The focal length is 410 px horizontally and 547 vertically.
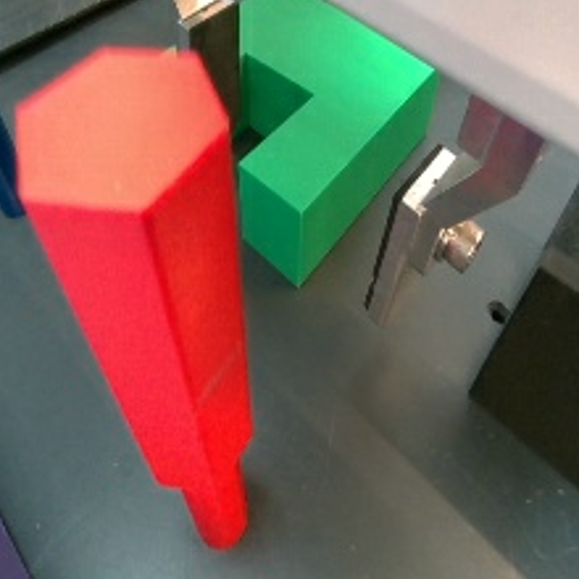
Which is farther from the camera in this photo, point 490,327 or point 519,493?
point 490,327

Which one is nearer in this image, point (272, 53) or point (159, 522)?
point (159, 522)

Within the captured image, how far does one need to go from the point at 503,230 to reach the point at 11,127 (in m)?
0.241

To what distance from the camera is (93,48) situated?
24.5 cm

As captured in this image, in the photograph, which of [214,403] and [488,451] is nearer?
[214,403]

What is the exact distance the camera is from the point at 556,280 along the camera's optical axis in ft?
0.329

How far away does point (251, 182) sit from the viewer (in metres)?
0.148

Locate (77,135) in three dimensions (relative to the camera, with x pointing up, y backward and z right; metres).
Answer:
(0.011, -0.040, -0.021)

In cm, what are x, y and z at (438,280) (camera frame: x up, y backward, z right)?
(0.3, -16.3, 5.8)

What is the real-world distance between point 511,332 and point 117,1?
282mm

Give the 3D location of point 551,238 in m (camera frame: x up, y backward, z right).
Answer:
(0.015, -0.161, 0.099)

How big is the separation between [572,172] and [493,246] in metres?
0.060

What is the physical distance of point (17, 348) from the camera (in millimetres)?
143

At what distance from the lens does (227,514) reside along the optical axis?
0.097m

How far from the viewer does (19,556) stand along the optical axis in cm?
11.1

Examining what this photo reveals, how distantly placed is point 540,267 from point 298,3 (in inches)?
6.33

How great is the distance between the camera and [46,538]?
4.46 inches

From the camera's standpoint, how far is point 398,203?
107mm

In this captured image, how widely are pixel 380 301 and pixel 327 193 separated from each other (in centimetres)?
3.6

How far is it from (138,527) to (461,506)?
9.4 centimetres

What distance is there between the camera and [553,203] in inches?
7.31

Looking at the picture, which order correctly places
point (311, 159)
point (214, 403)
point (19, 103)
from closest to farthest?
1. point (214, 403)
2. point (311, 159)
3. point (19, 103)

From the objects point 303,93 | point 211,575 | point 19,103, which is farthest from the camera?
point 19,103
